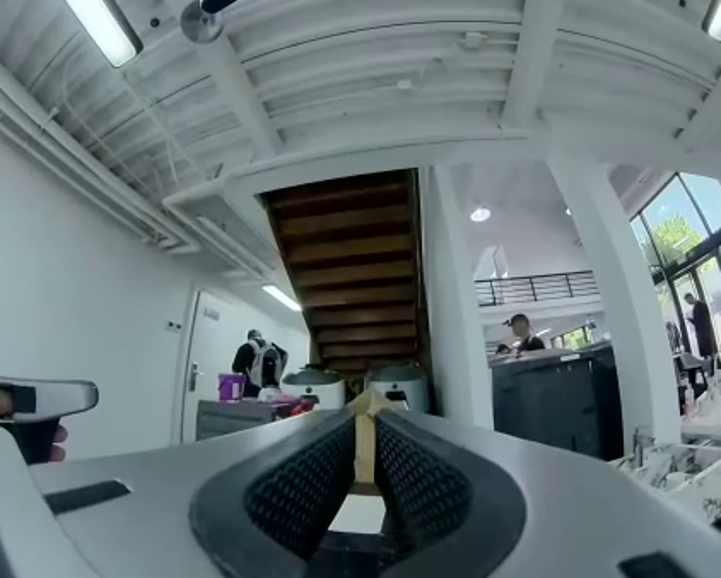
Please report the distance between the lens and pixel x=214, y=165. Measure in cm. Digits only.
177

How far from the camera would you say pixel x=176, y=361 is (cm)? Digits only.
240

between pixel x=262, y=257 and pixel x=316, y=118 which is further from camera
pixel x=262, y=257

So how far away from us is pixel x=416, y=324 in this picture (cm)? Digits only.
274

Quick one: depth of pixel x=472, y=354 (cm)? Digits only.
118

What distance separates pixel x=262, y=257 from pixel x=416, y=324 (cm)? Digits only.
190

